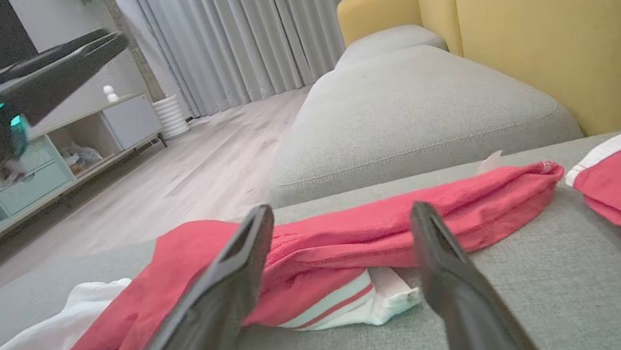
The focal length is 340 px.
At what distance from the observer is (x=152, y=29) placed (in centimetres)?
373.4

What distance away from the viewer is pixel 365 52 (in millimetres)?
1784

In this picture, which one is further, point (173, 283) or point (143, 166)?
point (143, 166)

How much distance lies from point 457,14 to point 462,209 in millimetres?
1402

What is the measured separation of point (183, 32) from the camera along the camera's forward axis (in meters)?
3.691

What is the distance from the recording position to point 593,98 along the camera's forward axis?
0.499m

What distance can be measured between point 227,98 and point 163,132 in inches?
35.96

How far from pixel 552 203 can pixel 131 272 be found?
43.5cm

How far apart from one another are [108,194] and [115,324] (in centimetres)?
235.8

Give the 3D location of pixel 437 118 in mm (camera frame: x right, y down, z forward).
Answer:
(221, -99, 585)

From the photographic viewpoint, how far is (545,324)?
0.572ft

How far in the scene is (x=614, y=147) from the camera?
0.234 meters

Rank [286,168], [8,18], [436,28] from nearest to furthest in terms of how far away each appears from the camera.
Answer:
[286,168] → [436,28] → [8,18]

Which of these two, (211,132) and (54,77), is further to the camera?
(211,132)

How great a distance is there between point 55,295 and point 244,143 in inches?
75.29

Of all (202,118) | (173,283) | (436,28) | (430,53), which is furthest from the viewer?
(202,118)

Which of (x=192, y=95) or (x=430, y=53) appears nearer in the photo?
(x=430, y=53)

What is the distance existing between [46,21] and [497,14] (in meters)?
3.140

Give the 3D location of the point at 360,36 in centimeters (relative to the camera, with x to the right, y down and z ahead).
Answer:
(39.2, -108.4, 268.6)

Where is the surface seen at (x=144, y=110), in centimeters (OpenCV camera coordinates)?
(-133.2, -51.6, 286.6)

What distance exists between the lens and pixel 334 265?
226 millimetres

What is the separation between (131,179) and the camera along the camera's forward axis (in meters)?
2.440

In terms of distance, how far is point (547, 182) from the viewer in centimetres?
25.8
